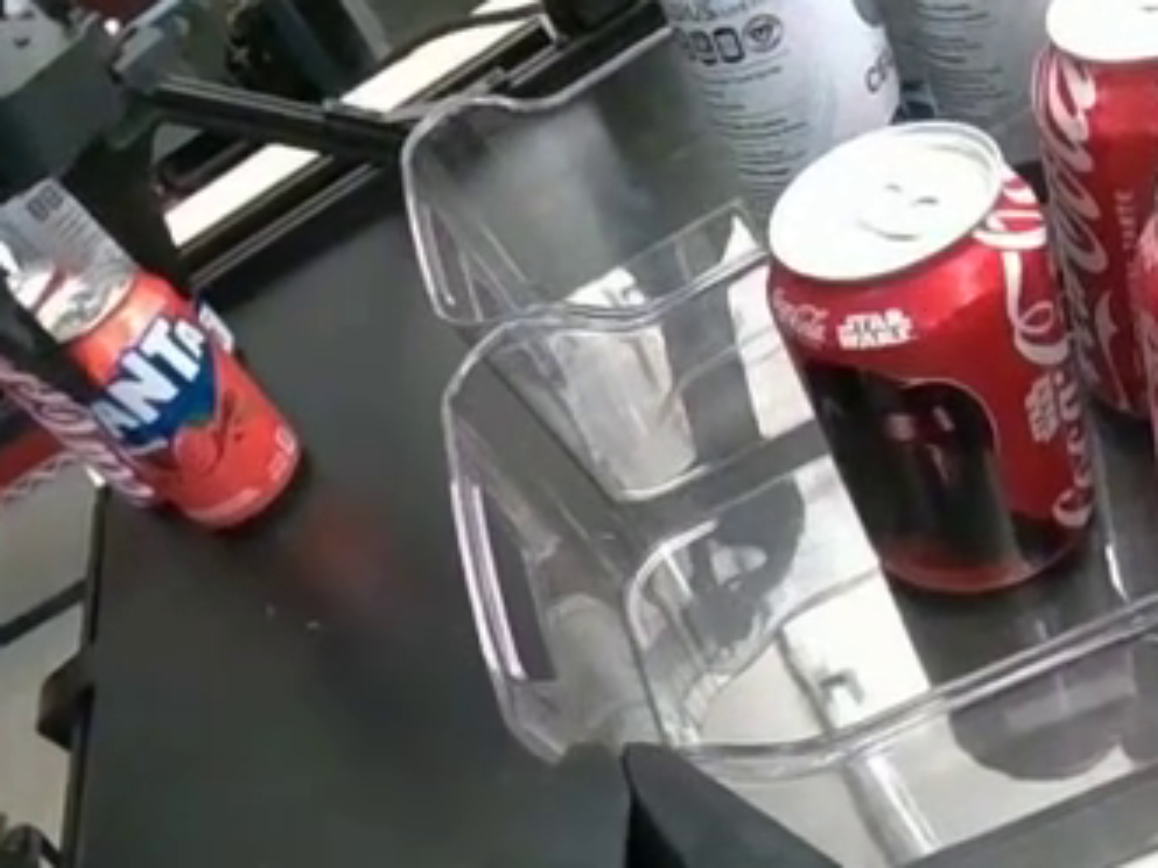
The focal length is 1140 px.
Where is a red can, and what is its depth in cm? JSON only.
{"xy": [914, 295], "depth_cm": 25.2}
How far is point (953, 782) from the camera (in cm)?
30.8
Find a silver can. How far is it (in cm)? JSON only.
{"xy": [774, 15], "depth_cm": 31.0}
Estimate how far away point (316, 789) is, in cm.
42.2
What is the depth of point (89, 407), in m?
0.499
